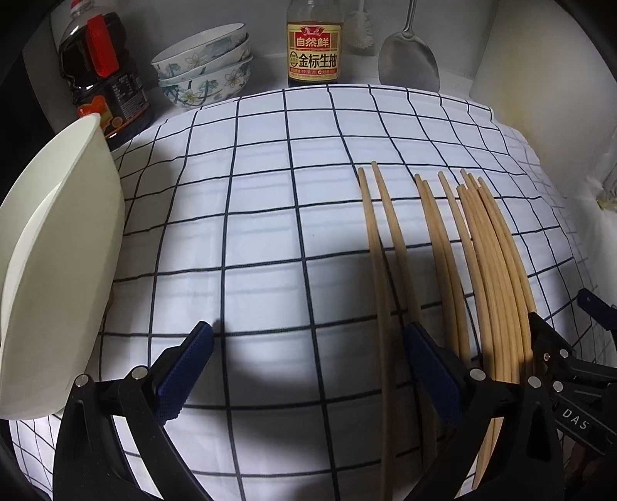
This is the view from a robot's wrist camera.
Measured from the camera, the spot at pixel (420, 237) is 14.2cm away.
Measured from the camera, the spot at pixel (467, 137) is 20.6cm away.
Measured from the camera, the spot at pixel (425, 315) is 11.9cm away.
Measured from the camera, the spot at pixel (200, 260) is 13.5cm away.
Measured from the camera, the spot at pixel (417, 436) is 8.7cm away.
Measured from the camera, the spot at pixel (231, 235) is 14.3cm away.
